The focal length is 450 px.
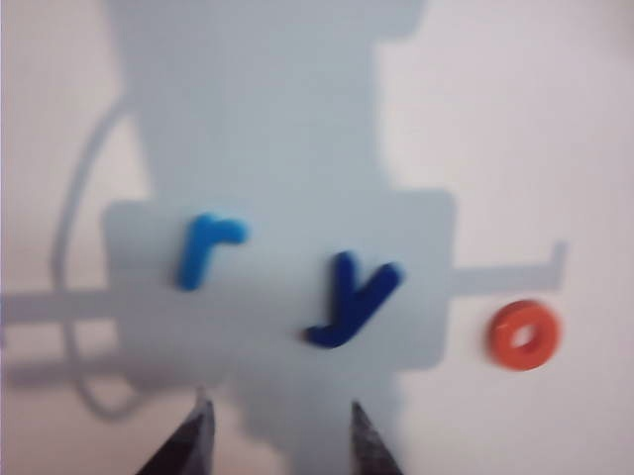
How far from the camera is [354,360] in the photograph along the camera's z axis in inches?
6.36

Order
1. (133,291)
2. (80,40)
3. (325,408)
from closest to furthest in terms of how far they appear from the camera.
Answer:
(80,40) < (133,291) < (325,408)

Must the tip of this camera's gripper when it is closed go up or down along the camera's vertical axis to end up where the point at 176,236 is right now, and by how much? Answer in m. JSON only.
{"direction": "up", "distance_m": 0.037}

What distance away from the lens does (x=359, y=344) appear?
16.0cm

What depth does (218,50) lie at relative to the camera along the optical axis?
0.415 feet

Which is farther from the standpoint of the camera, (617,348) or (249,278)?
(617,348)

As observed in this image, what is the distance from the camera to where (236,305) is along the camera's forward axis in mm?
149

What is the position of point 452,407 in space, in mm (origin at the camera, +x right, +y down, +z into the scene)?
(50, 66, 173)

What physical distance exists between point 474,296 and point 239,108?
0.102 m

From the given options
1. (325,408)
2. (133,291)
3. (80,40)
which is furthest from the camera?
(325,408)

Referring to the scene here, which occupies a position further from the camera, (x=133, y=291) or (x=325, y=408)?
(x=325, y=408)

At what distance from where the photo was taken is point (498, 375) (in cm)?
17.2

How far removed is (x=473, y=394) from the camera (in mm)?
173

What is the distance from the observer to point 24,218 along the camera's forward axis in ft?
0.434

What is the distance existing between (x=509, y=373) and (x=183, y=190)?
0.136 meters

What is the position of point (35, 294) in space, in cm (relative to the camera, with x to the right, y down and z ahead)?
(-8.8, 1.8, 13.9)

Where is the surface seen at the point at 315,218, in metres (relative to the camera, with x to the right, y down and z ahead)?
(-0.002, -0.006, 0.144)

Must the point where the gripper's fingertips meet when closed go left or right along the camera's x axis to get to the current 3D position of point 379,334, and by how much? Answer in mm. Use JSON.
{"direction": "right", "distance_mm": 29}

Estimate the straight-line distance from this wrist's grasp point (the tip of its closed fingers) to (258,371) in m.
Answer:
0.064

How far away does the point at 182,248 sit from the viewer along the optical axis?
14.1 centimetres

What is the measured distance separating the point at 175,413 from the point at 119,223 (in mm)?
70

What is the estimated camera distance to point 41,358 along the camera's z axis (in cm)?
14.5

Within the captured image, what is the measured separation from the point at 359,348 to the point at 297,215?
0.178 feet

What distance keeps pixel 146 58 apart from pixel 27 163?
0.149ft

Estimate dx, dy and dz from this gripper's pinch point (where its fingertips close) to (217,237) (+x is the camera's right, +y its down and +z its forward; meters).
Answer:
(-0.023, -0.037, 0.041)

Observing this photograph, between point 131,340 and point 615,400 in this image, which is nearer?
point 131,340
